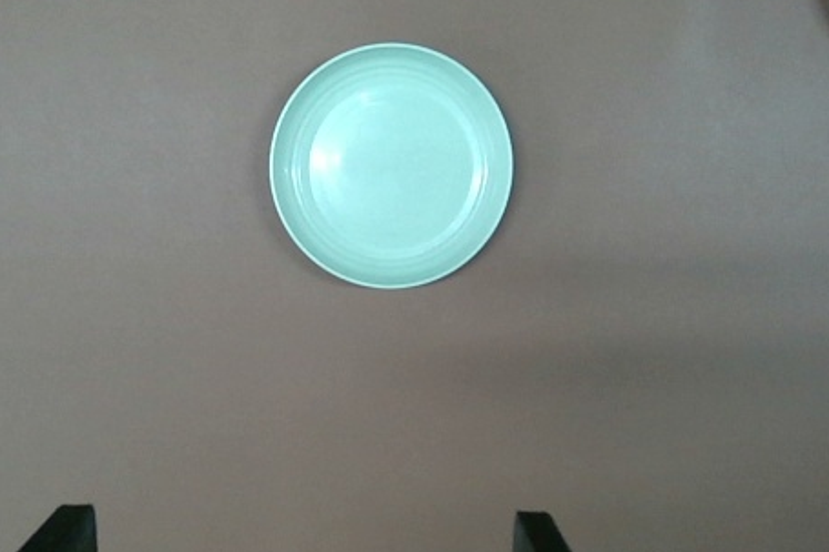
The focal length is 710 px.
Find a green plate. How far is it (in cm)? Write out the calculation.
Location: (392, 144)
Edge pixels: (390, 44), (390, 286)
Apparent span = 286 - 44 = 242 px
Real span ≈ 19.8 cm
Distance from the camera = focal length × real span / apparent span = 710 × 19.8 / 242 = 58.1 cm
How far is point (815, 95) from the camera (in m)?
0.592
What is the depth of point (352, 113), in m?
0.595
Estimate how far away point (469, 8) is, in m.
0.590
